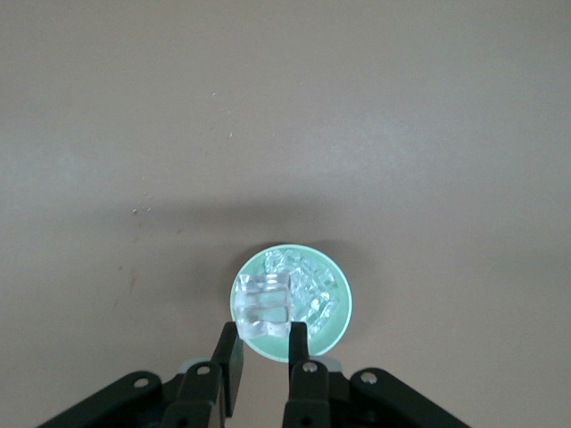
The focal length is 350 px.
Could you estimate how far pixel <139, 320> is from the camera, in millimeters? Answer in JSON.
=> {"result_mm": 451}
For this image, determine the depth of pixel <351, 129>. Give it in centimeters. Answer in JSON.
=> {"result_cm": 41.5}
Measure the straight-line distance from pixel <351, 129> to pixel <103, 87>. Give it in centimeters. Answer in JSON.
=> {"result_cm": 31.0}
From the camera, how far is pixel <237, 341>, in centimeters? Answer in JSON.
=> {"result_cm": 14.4}
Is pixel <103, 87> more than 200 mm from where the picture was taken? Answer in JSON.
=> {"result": true}
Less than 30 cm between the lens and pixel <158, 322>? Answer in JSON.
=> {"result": false}
